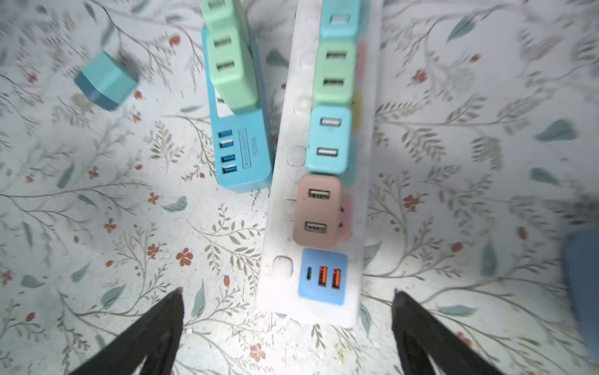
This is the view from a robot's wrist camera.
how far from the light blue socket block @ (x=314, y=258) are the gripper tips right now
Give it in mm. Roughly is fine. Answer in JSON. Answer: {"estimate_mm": 70}
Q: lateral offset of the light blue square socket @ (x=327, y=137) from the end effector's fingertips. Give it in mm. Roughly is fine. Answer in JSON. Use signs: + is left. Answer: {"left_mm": -25}
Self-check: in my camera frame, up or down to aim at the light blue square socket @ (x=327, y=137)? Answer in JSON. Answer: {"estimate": "up"}
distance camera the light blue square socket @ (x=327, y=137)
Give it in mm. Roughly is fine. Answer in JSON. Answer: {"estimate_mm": 128}
